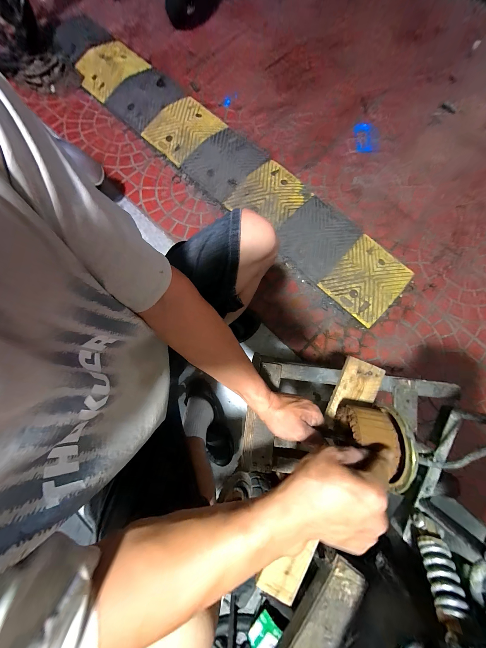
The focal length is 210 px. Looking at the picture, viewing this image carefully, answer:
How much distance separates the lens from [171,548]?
220 millimetres

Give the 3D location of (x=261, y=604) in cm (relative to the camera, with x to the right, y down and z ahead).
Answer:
(5.9, 88.4, 66.8)

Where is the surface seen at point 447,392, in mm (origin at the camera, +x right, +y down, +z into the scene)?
(404, 135, 418)

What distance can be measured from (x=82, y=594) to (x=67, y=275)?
0.946 feet

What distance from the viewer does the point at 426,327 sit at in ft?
2.612

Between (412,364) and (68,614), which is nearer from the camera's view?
(68,614)

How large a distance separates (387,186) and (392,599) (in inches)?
47.79

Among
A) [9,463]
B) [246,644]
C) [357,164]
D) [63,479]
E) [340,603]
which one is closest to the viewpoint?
[9,463]

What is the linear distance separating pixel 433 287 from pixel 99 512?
1204mm

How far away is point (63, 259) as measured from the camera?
0.186 meters

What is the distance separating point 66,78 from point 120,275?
1493mm

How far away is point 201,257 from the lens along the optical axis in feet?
1.254

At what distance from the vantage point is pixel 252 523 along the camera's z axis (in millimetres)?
225

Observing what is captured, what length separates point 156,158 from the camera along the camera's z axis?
2.949 feet

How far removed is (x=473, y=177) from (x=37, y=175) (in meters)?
1.529

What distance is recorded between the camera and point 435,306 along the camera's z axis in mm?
816

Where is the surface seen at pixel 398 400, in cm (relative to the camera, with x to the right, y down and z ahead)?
(30.4, 15.0, 41.4)

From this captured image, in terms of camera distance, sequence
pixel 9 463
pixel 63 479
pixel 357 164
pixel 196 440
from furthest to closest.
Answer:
pixel 357 164
pixel 196 440
pixel 63 479
pixel 9 463

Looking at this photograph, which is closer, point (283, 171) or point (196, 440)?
point (196, 440)

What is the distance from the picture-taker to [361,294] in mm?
785

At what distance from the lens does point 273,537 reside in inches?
8.61

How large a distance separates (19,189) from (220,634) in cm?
116.5

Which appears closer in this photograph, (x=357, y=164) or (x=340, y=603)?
(x=340, y=603)
